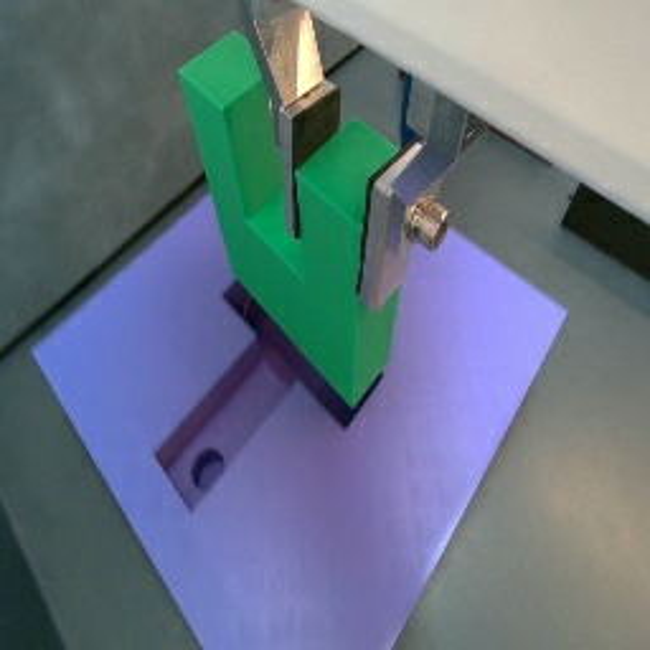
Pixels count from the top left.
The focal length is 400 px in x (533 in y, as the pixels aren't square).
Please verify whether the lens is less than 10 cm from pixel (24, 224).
No

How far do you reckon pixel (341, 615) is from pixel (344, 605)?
0.3 cm

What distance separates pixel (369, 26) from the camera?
8.0 cm

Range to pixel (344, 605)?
17.3 cm

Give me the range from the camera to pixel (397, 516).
18.9 cm

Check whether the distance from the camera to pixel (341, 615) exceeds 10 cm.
Yes

